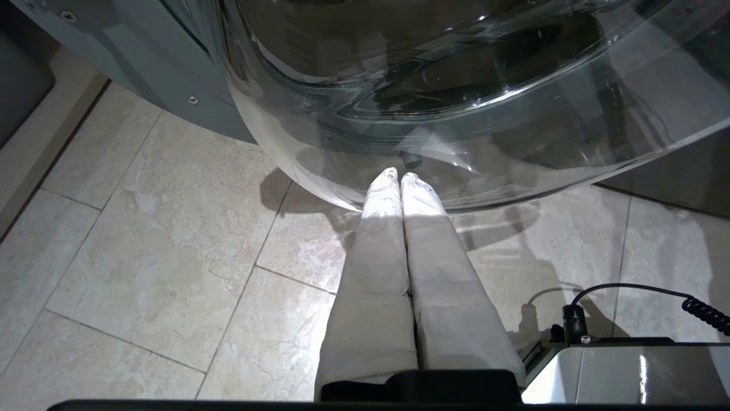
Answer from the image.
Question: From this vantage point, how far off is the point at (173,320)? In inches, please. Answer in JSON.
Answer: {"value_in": 26.9}

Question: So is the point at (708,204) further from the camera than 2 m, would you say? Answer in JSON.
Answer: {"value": false}

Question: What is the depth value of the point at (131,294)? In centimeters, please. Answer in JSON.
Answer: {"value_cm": 69.3}

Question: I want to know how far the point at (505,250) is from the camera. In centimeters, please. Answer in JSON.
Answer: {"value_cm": 72.6}

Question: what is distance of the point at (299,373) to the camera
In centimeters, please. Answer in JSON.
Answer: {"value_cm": 65.8}

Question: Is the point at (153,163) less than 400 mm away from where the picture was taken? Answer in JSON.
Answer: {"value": false}

